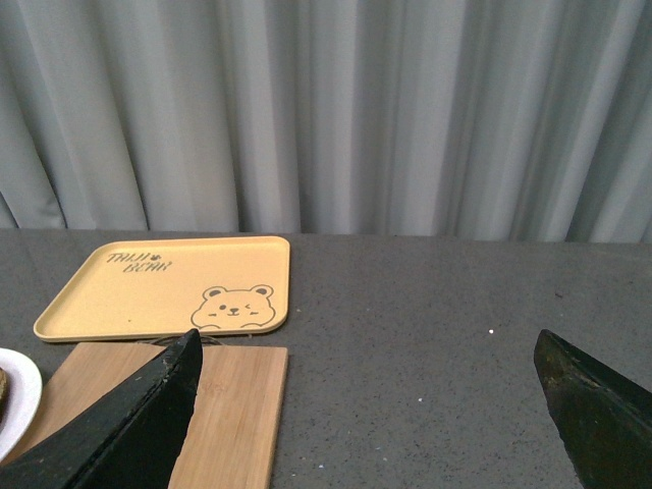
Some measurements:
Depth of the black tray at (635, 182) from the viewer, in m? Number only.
No black tray visible
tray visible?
Yes
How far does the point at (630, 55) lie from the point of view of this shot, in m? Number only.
0.560
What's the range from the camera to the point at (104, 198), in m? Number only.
0.690
